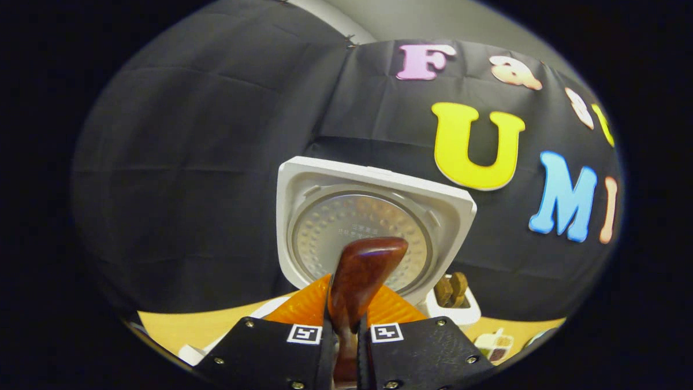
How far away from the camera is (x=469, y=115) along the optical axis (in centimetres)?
47.4

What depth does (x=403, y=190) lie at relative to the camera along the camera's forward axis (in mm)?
176

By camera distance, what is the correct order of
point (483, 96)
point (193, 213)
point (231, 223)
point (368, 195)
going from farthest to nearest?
1. point (231, 223)
2. point (193, 213)
3. point (483, 96)
4. point (368, 195)

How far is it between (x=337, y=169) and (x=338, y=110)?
0.66 metres

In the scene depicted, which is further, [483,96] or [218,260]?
[218,260]

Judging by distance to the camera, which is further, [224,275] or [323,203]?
[224,275]

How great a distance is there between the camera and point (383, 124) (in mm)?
650

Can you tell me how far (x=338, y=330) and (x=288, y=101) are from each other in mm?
854

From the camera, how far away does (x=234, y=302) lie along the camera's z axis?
0.79m

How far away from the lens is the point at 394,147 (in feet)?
2.06

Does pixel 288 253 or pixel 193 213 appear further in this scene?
pixel 193 213

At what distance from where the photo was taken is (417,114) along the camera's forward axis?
584mm

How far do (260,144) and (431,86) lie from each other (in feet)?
2.46

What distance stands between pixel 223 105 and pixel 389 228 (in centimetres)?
77.5

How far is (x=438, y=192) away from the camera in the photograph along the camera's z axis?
16.2 centimetres

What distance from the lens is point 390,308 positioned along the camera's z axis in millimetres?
86

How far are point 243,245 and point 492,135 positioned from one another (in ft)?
3.79

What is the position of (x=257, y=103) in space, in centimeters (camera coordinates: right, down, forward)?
(-37.0, -43.5, 62.8)

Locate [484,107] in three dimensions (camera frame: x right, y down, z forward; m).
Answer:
(0.482, -0.351, 0.445)

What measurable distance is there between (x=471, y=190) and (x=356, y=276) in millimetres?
570

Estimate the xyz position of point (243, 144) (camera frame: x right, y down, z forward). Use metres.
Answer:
(-0.423, -0.238, 0.665)

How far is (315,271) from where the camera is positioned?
225 millimetres

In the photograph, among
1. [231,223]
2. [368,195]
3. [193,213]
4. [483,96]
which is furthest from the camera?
[231,223]
